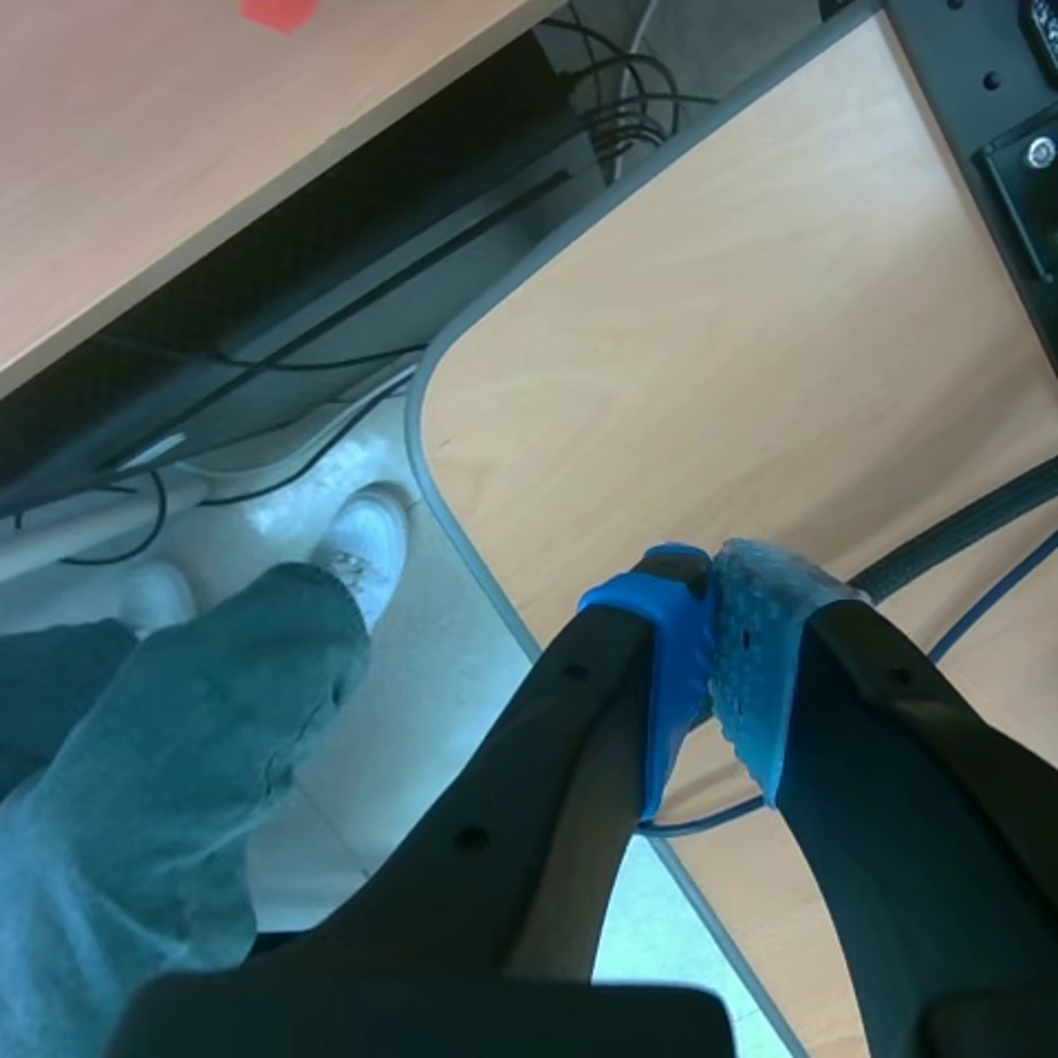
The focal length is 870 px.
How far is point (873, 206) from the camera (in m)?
0.329
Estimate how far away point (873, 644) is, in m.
0.098
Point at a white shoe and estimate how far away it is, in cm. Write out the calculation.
Position in the image: (364, 541)
Edges: (330, 529), (399, 572)
Span in the image = sqrt((399 - 330)^2 + (572 - 529)^2) = 81 px
Physical span: about 10.1 cm
Distance from the camera = focal length * physical span / span in the image = 870 * 10.1 / 81 = 108.5 cm
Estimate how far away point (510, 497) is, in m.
0.358
